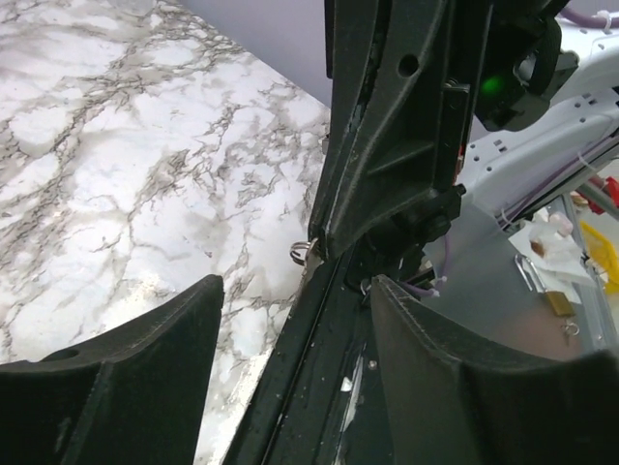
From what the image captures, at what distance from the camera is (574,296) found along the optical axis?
0.744 m

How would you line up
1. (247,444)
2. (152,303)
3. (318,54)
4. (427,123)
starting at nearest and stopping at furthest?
(427,123) < (247,444) < (152,303) < (318,54)

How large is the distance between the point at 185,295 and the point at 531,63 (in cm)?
27.1

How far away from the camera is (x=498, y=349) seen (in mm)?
78

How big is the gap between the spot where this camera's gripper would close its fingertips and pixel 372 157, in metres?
0.060

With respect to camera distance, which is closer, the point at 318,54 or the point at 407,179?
the point at 407,179

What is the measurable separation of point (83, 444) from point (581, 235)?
1.149 m

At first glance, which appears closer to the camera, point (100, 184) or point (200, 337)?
point (200, 337)

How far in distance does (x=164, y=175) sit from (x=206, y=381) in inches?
14.27

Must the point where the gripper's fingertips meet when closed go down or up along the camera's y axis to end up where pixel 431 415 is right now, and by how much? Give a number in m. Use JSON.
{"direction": "down", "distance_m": 0.017}

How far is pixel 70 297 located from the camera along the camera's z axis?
0.323 meters

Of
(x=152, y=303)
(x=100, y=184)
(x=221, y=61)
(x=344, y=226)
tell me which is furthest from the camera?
(x=221, y=61)

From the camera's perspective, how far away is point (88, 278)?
0.339m

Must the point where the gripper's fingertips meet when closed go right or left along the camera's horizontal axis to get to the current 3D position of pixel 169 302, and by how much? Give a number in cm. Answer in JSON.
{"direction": "left", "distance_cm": 3.6}

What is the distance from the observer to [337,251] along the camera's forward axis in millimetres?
147

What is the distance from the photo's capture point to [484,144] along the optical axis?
43.6 cm

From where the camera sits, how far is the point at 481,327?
56.0 cm

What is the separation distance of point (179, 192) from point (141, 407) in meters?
0.387

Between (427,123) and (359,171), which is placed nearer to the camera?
(359,171)

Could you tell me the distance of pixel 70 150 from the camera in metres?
0.401

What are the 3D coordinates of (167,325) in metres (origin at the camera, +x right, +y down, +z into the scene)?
(-0.036, 0.022, 0.095)

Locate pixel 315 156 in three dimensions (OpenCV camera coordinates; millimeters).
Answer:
(6, -128, 602)

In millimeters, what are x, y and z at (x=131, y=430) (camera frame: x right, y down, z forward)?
(-36, 39, 75)

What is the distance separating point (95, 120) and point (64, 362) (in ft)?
1.480

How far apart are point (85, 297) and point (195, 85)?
0.359 metres

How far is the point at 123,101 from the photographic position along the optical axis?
18.65 inches

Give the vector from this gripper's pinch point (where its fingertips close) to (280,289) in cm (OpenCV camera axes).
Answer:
(-3.0, 4.0, 28.3)
